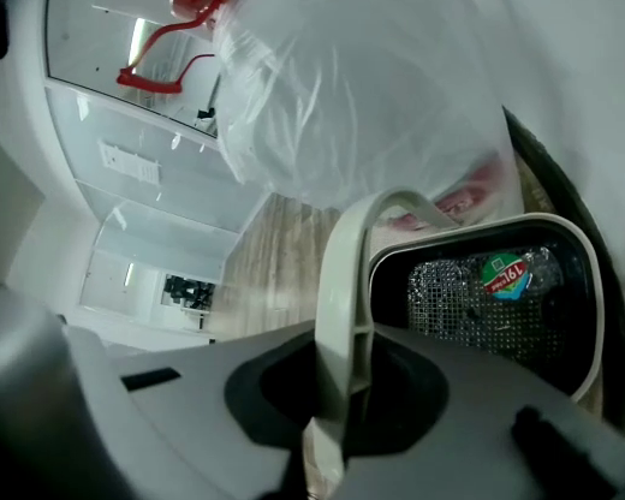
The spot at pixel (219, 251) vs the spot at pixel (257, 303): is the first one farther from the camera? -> yep
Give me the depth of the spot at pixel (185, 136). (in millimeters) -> 1074
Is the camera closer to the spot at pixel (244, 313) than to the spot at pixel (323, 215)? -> nope
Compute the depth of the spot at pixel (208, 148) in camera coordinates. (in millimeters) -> 1194
